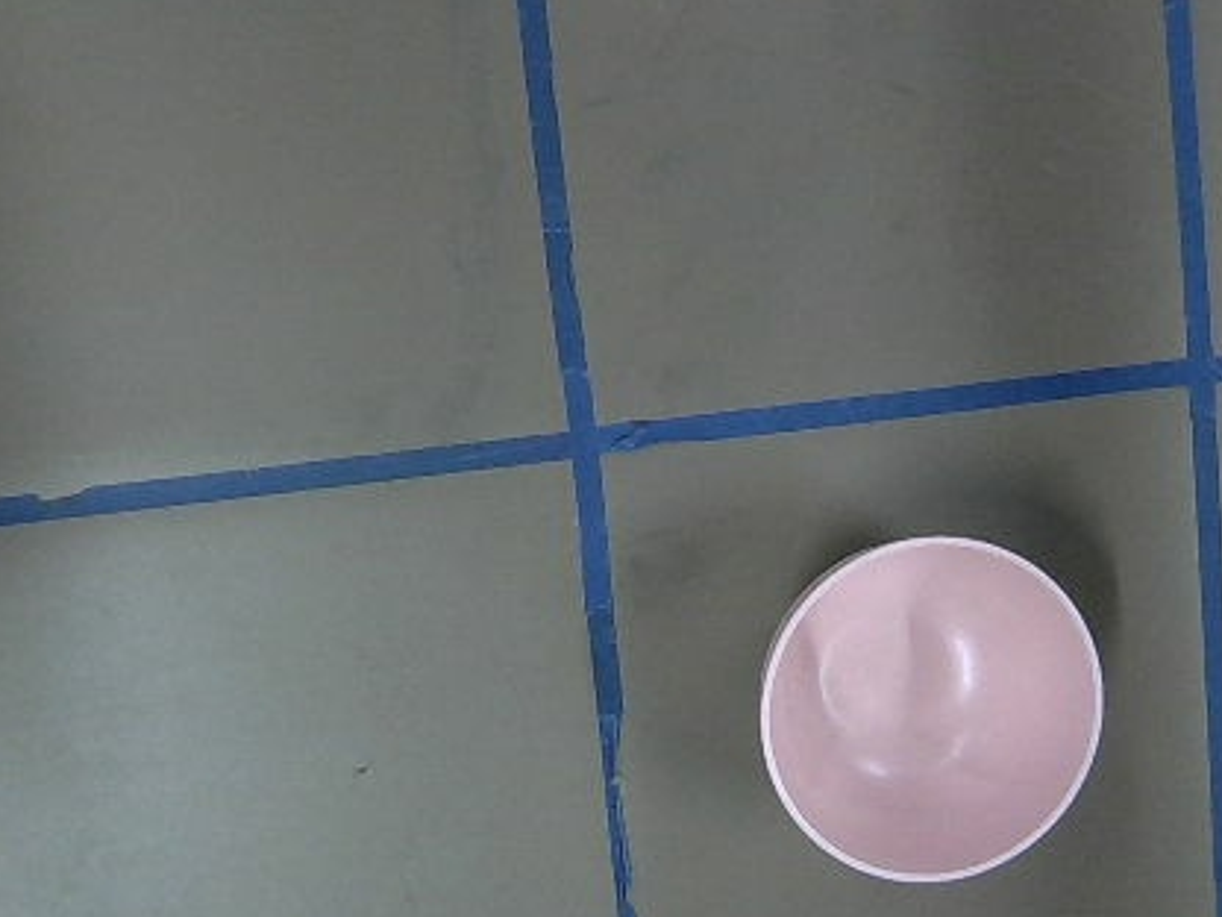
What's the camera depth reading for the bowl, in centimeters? 51.2
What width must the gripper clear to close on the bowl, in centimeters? 11.8
